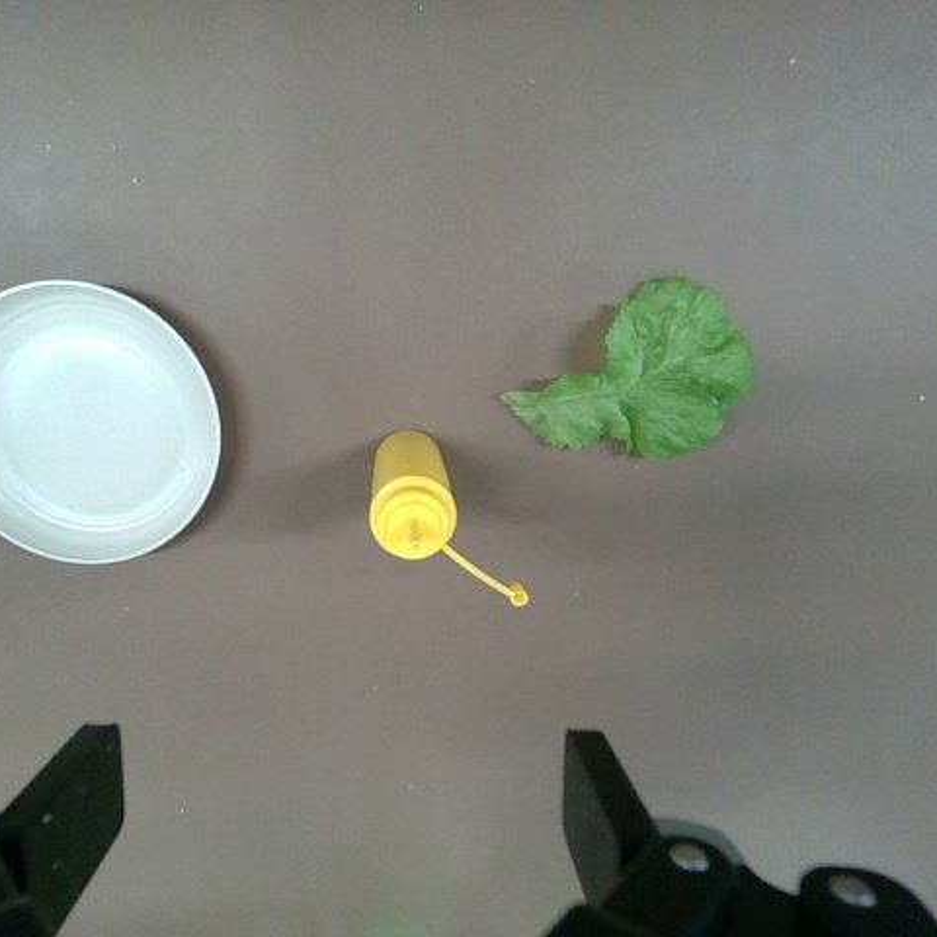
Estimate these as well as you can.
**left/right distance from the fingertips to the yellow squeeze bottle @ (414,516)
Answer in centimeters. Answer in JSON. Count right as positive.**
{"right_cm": 2.1}

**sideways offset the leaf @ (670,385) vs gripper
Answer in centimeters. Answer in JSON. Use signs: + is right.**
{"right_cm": 20.2}

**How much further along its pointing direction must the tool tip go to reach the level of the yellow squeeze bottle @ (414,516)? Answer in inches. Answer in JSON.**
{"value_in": 9.3}

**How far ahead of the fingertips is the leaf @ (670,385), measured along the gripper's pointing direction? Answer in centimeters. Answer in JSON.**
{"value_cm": 36.7}

